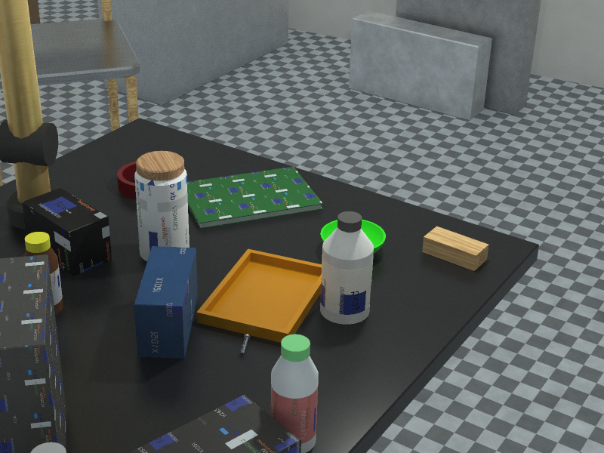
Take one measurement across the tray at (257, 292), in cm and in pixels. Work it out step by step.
Physical size ~ 12.9 cm
Opposite edges: (218, 283), (312, 306)
Apparent size = sqrt((312 - 218)**2 + (306 - 283)**2) = 97 px
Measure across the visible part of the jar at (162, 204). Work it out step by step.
Physical size ~ 6.9 cm
Opposite edges: (136, 207), (187, 203)
Apparent size = sqrt((187 - 136)**2 + (207 - 203)**2) = 51 px
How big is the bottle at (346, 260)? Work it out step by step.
Physical size ~ 14.7 cm
Opposite edges: (343, 324), (350, 211)
Apparent size = sqrt((350 - 343)**2 + (324 - 211)**2) = 113 px
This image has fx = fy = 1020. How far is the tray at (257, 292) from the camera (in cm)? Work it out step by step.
Distance = focal length * physical size / apparent size = 1020 * 12.9 / 97 = 135.6 cm
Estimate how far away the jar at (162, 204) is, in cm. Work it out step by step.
Distance = focal length * physical size / apparent size = 1020 * 6.9 / 51 = 138.0 cm
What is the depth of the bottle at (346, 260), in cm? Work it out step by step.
Distance = focal length * physical size / apparent size = 1020 * 14.7 / 113 = 132.7 cm
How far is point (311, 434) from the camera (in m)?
1.092
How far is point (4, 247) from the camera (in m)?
1.450
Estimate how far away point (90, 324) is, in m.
1.293
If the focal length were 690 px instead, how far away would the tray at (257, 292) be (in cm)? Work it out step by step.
Distance = focal length * physical size / apparent size = 690 * 12.9 / 97 = 91.8 cm
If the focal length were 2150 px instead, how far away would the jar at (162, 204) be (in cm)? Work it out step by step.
Distance = focal length * physical size / apparent size = 2150 * 6.9 / 51 = 290.9 cm
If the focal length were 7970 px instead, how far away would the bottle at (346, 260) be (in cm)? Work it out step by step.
Distance = focal length * physical size / apparent size = 7970 * 14.7 / 113 = 1036.8 cm
